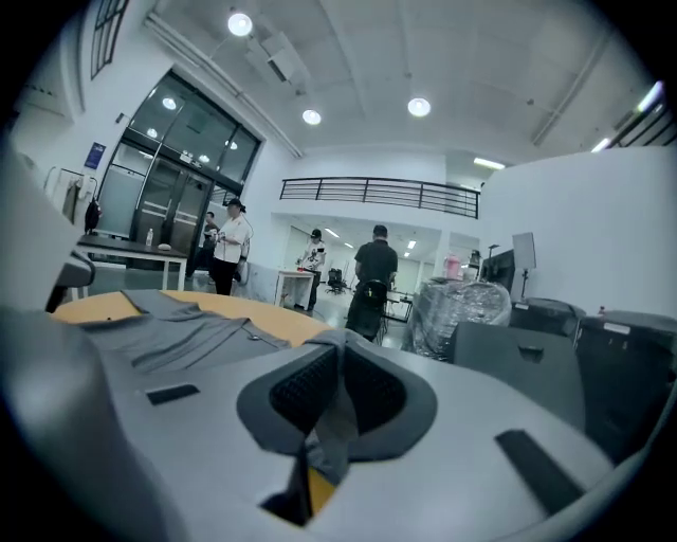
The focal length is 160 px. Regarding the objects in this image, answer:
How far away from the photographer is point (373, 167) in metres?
4.282

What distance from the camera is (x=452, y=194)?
11.252ft

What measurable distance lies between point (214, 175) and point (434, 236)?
6157mm

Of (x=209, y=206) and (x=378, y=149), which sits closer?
(x=209, y=206)

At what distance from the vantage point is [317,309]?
3.395 meters

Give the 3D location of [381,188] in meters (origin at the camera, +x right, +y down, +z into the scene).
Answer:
(1.119, -2.107, 4.116)

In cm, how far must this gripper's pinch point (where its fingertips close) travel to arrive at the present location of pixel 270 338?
43.3

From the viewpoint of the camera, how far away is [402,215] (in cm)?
373.6

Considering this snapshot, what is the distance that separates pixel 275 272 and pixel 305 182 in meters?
4.017

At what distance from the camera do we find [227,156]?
3.526m

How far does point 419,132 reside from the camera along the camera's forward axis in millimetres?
3659

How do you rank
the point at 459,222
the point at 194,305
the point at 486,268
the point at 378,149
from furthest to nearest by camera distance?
the point at 378,149 → the point at 459,222 → the point at 486,268 → the point at 194,305

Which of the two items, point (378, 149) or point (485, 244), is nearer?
point (485, 244)

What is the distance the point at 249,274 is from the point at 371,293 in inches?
80.20

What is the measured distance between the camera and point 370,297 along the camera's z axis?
1490 mm

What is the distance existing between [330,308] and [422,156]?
4968 mm

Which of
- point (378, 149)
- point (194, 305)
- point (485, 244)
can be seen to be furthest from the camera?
point (378, 149)

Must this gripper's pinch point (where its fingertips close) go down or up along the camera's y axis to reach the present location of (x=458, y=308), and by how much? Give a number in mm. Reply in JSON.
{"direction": "down", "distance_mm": 176}

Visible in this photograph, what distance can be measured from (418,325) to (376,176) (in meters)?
4.459

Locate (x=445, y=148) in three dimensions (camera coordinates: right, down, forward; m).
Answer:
(2.998, -3.322, 3.471)

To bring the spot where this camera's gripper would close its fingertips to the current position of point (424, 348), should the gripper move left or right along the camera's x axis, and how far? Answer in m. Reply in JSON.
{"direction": "right", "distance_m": 0.470}

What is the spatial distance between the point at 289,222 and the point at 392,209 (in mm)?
4124

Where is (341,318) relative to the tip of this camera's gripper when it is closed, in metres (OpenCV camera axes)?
(0.010, 1.029, 3.040)

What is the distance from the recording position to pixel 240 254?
2121 mm

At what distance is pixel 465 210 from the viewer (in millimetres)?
3299

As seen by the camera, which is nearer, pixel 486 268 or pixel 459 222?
pixel 486 268

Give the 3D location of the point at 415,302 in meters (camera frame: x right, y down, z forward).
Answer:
(0.579, 0.292, 1.164)
